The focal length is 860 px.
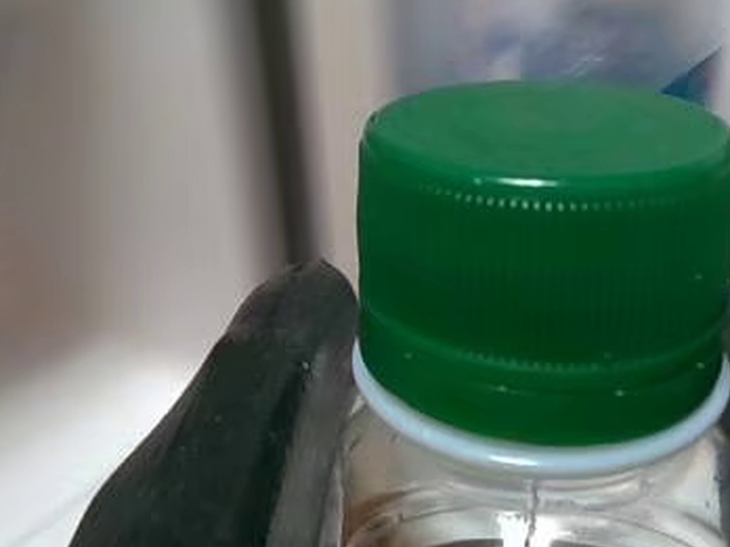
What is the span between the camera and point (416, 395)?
0.069 meters

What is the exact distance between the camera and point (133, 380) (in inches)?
15.37

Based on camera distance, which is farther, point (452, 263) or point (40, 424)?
point (40, 424)

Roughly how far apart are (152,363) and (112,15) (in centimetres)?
15.0

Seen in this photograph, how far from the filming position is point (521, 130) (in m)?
0.069

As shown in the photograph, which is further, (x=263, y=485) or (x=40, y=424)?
(x=40, y=424)

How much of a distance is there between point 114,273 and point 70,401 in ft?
0.243

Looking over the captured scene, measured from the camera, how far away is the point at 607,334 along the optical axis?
0.061 metres

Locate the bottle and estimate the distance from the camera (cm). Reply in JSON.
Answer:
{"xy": [542, 334], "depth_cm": 6.1}

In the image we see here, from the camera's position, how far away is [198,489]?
63 mm

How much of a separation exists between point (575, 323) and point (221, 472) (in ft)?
0.090

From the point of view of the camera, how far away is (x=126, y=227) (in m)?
0.348

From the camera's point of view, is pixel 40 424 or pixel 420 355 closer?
pixel 420 355

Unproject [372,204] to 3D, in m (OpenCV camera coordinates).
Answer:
(0.001, -0.006, 0.069)

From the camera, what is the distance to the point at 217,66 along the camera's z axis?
0.952ft

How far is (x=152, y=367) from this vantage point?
0.380 m

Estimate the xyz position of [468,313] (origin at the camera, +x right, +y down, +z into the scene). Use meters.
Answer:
(0.008, 0.003, 0.063)
